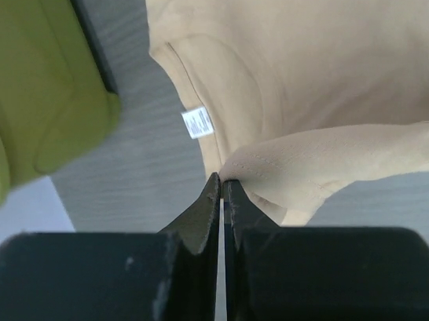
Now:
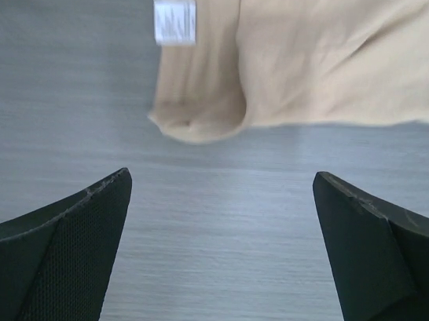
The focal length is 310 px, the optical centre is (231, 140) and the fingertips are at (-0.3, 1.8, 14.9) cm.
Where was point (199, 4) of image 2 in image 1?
[207, 107]
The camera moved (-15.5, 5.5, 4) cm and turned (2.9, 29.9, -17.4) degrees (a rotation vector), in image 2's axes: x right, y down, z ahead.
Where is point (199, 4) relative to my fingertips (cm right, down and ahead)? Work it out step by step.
Same point in image 1: (207, 107)
Lens distortion: small
Without the rotation = (207, 107) rotated by (-2.9, -29.9, 17.4) degrees = (35, 83)
Disparity in x = 35 − 199 = -164 px
Pixels from centre = 35 − 231 = -196 px
Depth = (focal length × move right − pixels from centre × move ahead) ÷ disparity = (310 × (-15.5) − (-196) × 4) ÷ (-164) = (-4805 − (-784)) ÷ (-164) = -4021 ÷ (-164) = 24.5 cm
Right of the camera ≈ -2.6 cm
Down from the camera ≈ -10.9 cm
From the fingertips = (right, down, depth) − fingertips = (-2.6, -10.9, 24.5) − (-0.3, 1.8, 14.9) = (-2.3, -12.7, 9.6) cm
Would the fingertips close on that exact spot? no
